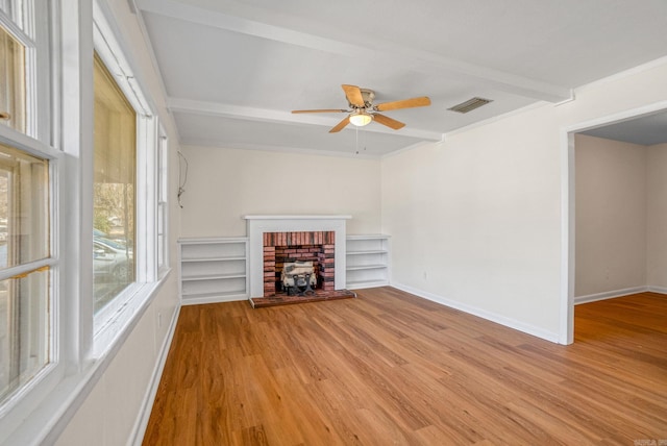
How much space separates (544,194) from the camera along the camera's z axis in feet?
11.2

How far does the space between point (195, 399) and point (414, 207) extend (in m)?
4.22

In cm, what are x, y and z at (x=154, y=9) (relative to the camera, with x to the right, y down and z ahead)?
(-99, -118, 178)

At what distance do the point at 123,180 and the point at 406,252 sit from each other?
450 cm

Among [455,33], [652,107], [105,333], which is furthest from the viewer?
[652,107]

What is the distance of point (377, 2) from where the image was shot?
6.16ft

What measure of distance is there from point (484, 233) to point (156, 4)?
4010mm

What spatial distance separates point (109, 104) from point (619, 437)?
3513 millimetres

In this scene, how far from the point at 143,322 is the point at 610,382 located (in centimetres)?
345

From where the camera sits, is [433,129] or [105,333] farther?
[433,129]

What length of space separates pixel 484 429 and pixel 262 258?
12.6 ft

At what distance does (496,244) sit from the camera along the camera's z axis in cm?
399

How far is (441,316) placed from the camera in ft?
13.8

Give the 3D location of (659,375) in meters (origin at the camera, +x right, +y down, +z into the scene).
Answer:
(2.62, 1.23, 2.58)

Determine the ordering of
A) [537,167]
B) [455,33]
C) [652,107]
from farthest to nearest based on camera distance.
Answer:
1. [537,167]
2. [652,107]
3. [455,33]

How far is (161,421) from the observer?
6.66 ft

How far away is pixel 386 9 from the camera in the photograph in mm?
1940

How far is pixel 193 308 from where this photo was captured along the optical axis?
466cm

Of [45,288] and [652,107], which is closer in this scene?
[45,288]

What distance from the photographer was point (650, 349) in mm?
3096

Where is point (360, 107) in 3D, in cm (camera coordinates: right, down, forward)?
(24, -105, 294)

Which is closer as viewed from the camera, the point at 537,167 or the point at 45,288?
the point at 45,288

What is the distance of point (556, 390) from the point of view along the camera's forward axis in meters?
2.40
